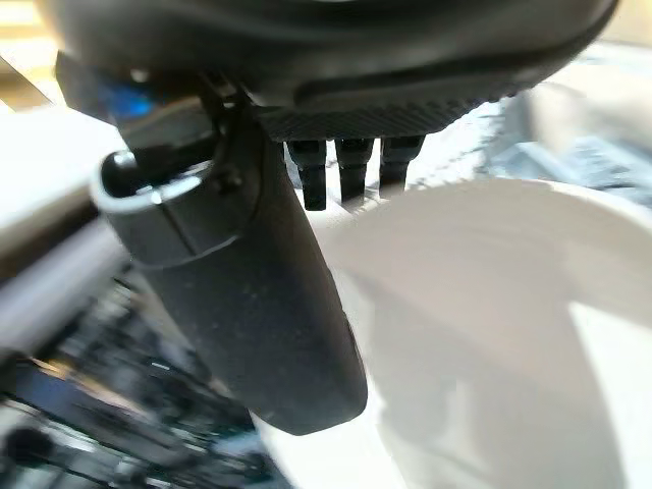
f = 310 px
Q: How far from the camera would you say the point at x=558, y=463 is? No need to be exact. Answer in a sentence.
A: The z-distance from the camera to the point at x=558, y=463 is 5 inches.
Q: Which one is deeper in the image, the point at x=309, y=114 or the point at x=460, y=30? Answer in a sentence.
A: Between the point at x=460, y=30 and the point at x=309, y=114, the one lying at greater depth is the point at x=309, y=114.
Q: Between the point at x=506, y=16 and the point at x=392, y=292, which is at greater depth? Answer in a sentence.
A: Ranking the point at x=506, y=16 and the point at x=392, y=292 by depth, the farther comes out as the point at x=392, y=292.
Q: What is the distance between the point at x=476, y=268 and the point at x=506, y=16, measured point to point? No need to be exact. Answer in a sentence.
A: From the point at x=476, y=268 to the point at x=506, y=16 it is 5 inches.
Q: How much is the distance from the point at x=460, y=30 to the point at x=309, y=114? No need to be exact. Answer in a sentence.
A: The Euclidean distance from the point at x=460, y=30 to the point at x=309, y=114 measures 1 inch.
